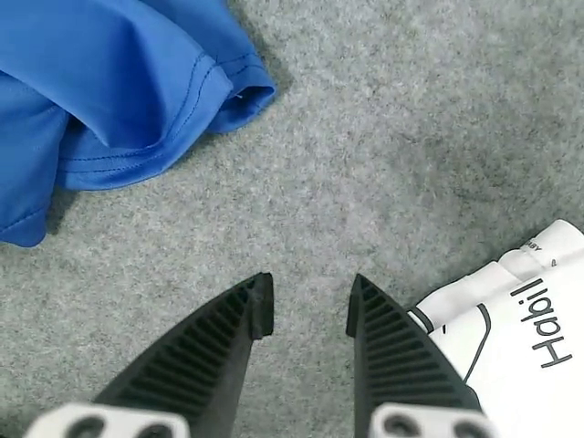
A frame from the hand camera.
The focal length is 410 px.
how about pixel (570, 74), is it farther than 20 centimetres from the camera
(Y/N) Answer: Y.
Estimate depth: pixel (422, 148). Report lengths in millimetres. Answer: 248 millimetres.
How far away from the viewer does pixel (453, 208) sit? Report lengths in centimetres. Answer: 25.8 centimetres.
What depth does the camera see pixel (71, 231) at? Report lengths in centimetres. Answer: 24.2 centimetres.
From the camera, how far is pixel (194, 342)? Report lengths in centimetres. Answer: 9.8 centimetres.
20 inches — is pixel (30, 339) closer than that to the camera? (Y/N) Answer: Y.
